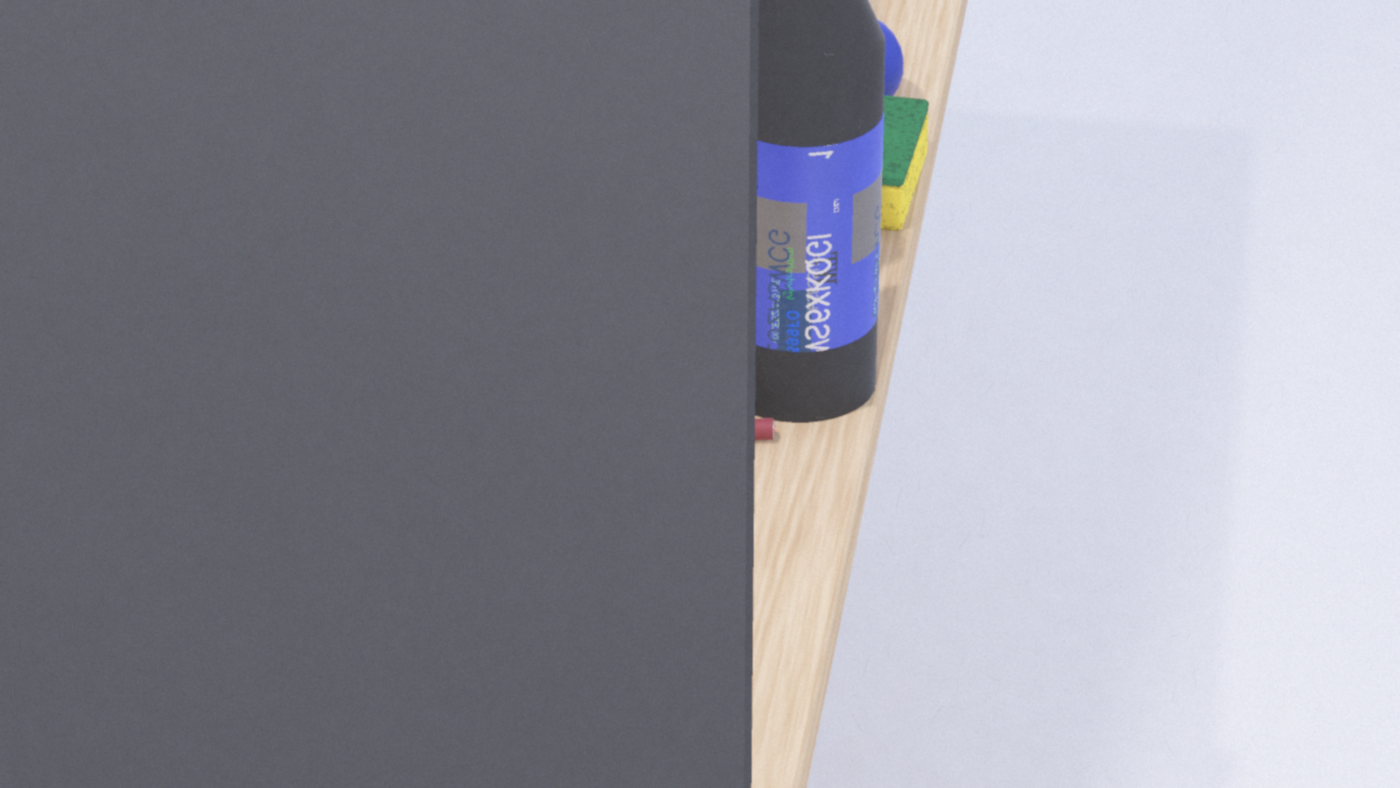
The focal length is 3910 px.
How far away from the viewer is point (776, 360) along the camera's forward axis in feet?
6.105

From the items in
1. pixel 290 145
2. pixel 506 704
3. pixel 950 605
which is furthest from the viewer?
pixel 950 605

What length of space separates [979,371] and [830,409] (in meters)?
1.196

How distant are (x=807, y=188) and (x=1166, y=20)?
1827 mm

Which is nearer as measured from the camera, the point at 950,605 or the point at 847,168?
the point at 847,168

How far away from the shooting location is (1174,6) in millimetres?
3605

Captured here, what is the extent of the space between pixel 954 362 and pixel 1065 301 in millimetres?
133

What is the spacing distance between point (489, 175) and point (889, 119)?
0.865 meters

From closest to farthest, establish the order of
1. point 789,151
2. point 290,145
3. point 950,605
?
point 290,145, point 789,151, point 950,605

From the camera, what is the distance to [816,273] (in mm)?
1834

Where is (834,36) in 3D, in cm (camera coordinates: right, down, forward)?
(6.1, -16.2, 177.9)

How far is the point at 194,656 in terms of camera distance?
1.342 meters

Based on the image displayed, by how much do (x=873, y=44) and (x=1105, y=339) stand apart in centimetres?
133.6

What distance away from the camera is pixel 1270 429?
2.991 meters

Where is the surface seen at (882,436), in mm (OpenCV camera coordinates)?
(139, 32, 2982)

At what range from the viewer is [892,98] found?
2.090 m

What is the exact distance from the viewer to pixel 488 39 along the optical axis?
3.933ft

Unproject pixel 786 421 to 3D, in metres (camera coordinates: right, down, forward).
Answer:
(0.041, 0.013, 1.878)

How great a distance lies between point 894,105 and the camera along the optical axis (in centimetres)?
208.3

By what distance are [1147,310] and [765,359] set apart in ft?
4.332

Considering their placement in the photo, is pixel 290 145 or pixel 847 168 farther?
pixel 847 168

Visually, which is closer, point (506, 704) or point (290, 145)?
point (290, 145)

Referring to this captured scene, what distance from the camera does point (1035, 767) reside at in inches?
103.63
